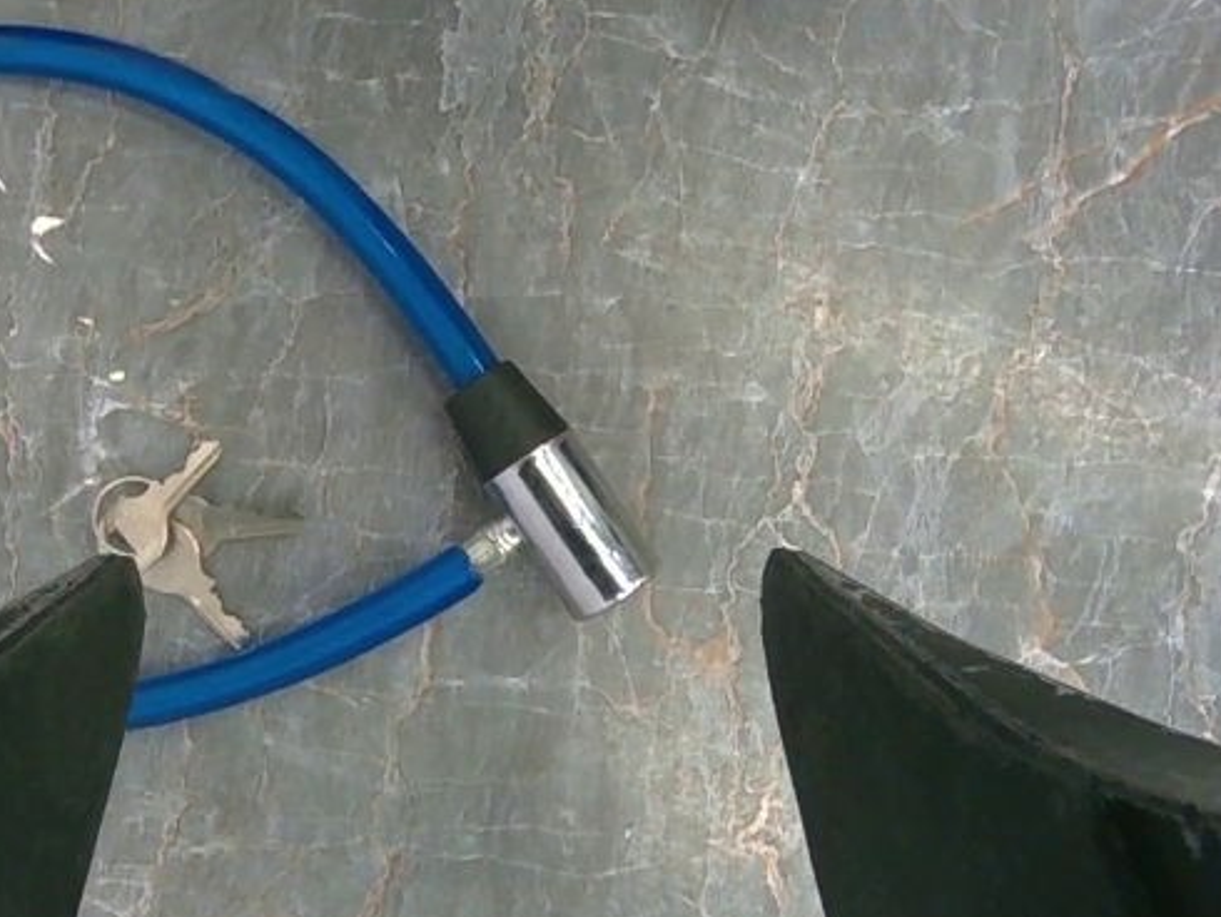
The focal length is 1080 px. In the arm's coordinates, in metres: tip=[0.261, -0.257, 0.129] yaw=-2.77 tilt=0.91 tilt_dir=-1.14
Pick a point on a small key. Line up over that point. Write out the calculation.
Small key: at (175, 574)
Where the gripper would land: (484, 529)
Error right in the image ≈ -0.078 m
Error up in the image ≈ -0.012 m
Image right, in the arm's axes = (cos(yaw), sin(yaw)) = (cos(-2.77), sin(-2.77)) = (-0.932, -0.363)
Image up, in the arm's axes = (-sin(yaw), cos(yaw)) = (0.363, -0.932)
Move = error right · image right + error up · image up = -0.078 · (-0.932, -0.363) + (-0.012) · (0.363, -0.932) = (0.068, 0.039) m
Goal = tip + move = (0.261, -0.257) + (0.068, 0.039) = (0.329, -0.218) m
Distance to move = √(0.068² + 0.039²) = 0.078 m
Lined up already (within 0.02 m)? 0.078 ≥ 0.02, so no
